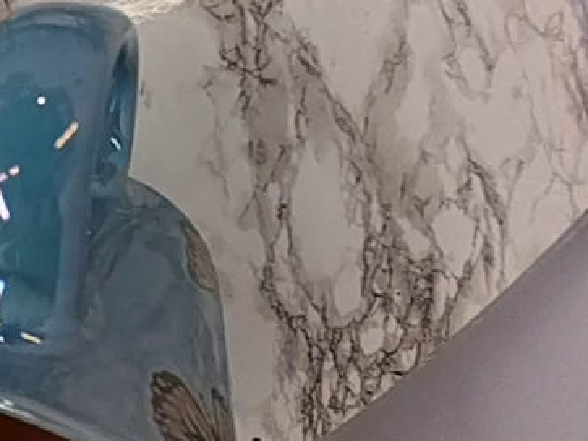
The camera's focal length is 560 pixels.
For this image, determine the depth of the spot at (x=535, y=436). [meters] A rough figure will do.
About 0.36 meters.
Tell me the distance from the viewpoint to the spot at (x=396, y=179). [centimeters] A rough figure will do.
About 36 centimeters.
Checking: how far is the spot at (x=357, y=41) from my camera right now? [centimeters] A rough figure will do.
Approximately 33 centimeters.
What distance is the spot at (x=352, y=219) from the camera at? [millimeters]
Its depth is about 348 millimeters.
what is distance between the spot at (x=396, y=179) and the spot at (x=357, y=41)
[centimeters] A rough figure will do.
Somewhere around 9 centimeters.
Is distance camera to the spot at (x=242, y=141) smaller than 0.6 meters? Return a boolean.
true
